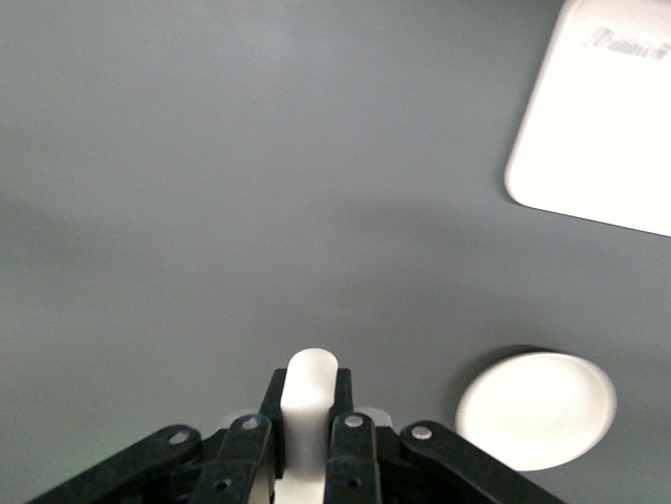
Query: Check whether the distance from the camera to the spot at (87, 369) exceeds 29 cm.
Options: Yes | No
Result: Yes
Query: Estimate the camera's range to the bun located at (311, 391).
Options: 13 cm | 20 cm
Result: 13 cm
Query: How far does the spot at (22, 192) lie from the point of view of this shot?
Options: 184 cm | 47 cm | 93 cm
Result: 47 cm
Query: I want to know how far the spot at (193, 179) is from the camera.
Options: 46 cm | 113 cm | 72 cm
Result: 46 cm
Query: distance camera the spot at (540, 197)
Options: 45 cm | 22 cm
Result: 45 cm
